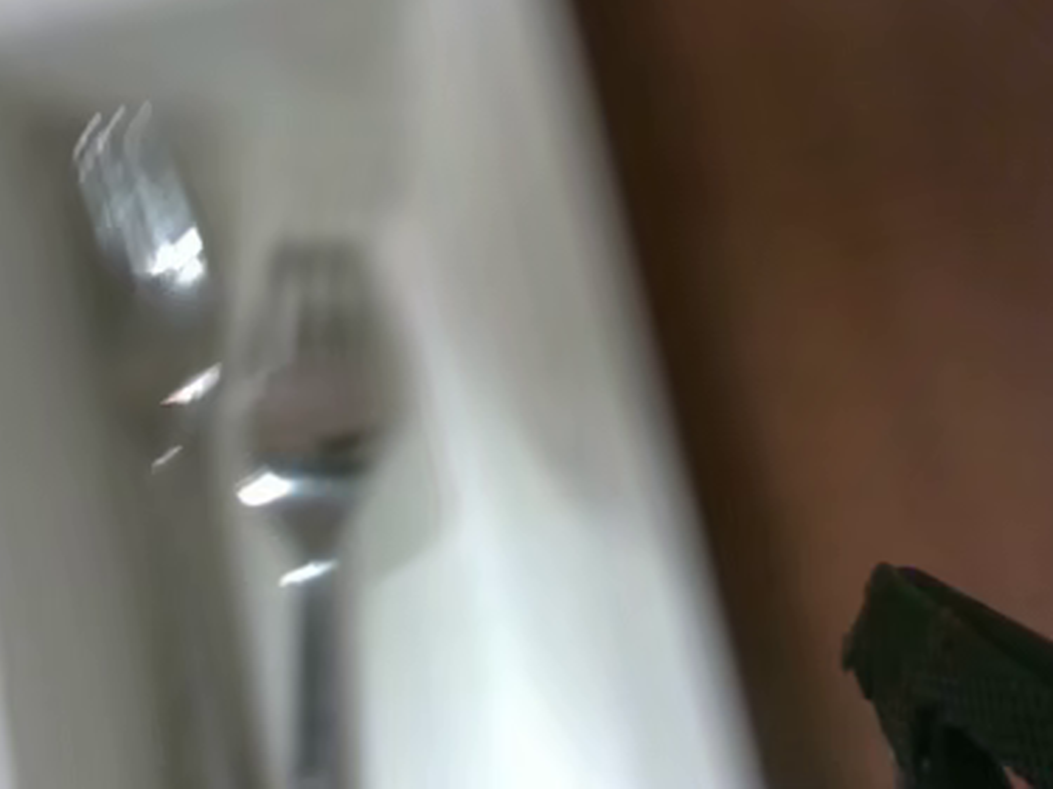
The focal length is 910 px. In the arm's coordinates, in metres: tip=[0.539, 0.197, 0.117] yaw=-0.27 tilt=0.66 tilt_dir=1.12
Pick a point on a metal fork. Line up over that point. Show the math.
Metal fork: at (318, 405)
Going straight down, the gripper lands at: (341, 544)
Gap right in the picture ≈ -0.007 m
Gap up in the picture ≈ 0.031 m
Picture right, in the arm's axes = (cos(yaw), sin(yaw)) = (cos(-0.27), sin(-0.27)) = (0.964, -0.267)
Picture up, in the arm's axes = (-sin(yaw), cos(yaw)) = (0.267, 0.964)
Move = gap right * picture right + gap up * picture up = -0.007 * (0.964, -0.267) + 0.031 * (0.267, 0.964) = (0.002, 0.032) m
Target = tip + move = (0.539, 0.197) + (0.002, 0.032) = (0.541, 0.229) m
Length of the move = sqrt(0.002^2 + 0.032^2) = 0.032 m
Lined up to begin with (within 0.02 m)? 0.032 >= 0.02, so no
